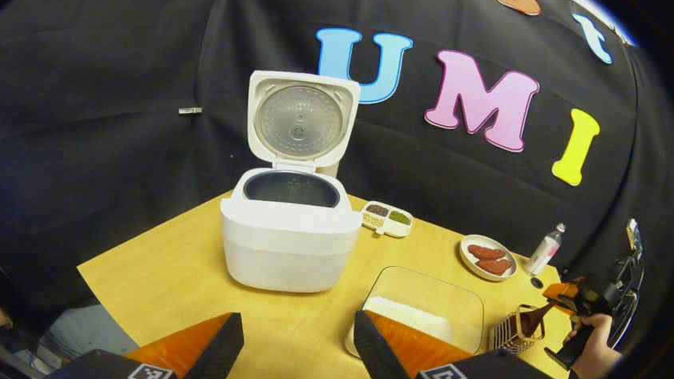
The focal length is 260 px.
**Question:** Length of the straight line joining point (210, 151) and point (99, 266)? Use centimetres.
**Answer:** Roughly 74.7 centimetres.

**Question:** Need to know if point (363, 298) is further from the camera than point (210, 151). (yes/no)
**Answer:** No.

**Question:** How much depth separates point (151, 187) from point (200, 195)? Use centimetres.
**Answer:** Roughly 23.2 centimetres.

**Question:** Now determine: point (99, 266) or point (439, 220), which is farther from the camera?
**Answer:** Point (439, 220).

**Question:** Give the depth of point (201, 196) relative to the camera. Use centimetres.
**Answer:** Roughly 108.8 centimetres.

